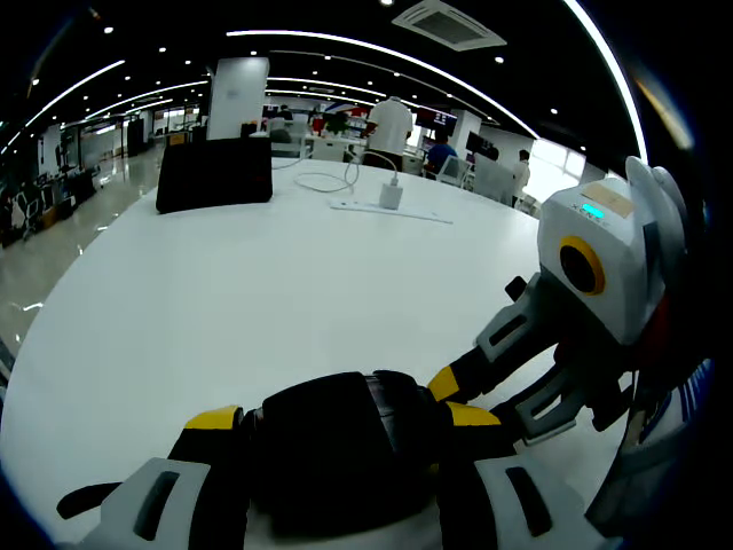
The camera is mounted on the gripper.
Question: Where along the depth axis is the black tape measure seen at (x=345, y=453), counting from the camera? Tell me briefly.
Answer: Roughly 5.9 centimetres from the viewpoint.

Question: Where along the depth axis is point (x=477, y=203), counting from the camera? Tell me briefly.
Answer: Roughly 93.4 centimetres from the viewpoint.

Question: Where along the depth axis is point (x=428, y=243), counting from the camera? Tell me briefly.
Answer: Roughly 40.0 centimetres from the viewpoint.

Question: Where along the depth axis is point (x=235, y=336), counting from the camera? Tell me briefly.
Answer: Roughly 17.7 centimetres from the viewpoint.

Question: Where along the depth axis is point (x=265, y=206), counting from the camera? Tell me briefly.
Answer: Roughly 39.5 centimetres from the viewpoint.

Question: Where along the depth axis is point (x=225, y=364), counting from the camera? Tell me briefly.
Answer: Roughly 15.4 centimetres from the viewpoint.

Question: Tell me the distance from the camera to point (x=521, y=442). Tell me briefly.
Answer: Somewhere near 13.5 centimetres.

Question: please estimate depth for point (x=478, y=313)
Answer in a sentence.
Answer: I'd say 26.8 centimetres.

